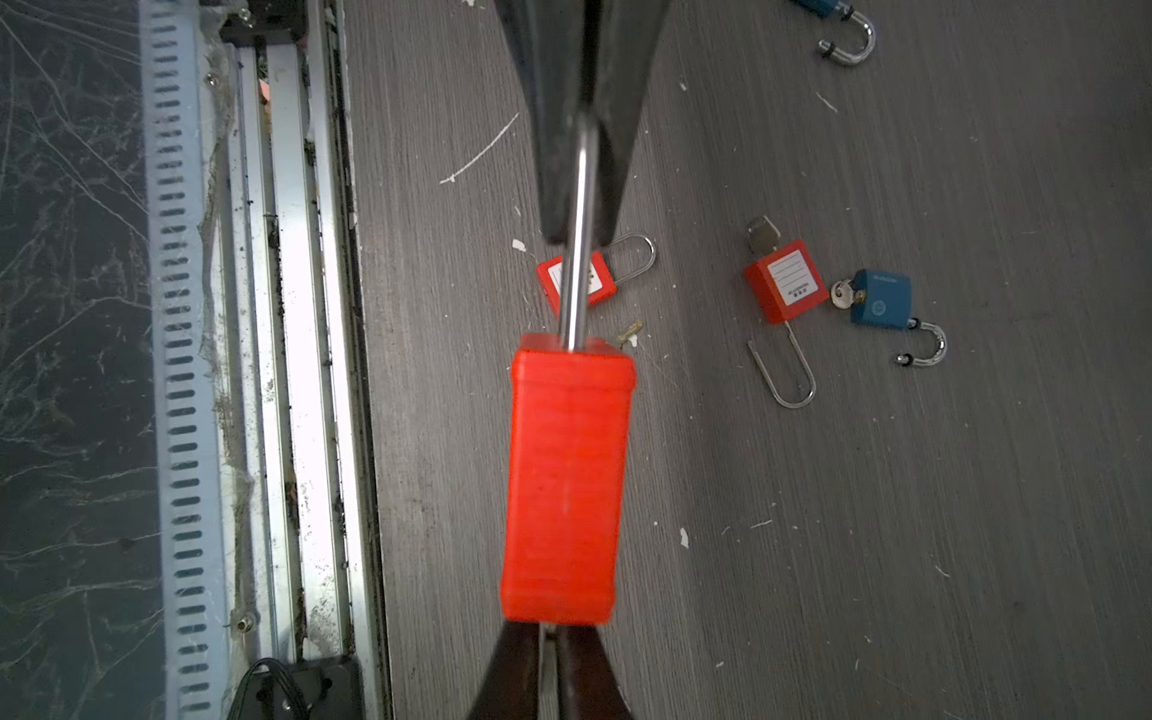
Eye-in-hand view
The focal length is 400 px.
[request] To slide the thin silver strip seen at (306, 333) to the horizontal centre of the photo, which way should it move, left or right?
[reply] Right.
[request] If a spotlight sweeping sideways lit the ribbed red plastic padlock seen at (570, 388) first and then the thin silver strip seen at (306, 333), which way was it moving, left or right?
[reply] Left.
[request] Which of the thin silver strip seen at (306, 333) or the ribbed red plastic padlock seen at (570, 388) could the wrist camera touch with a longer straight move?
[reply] The thin silver strip.
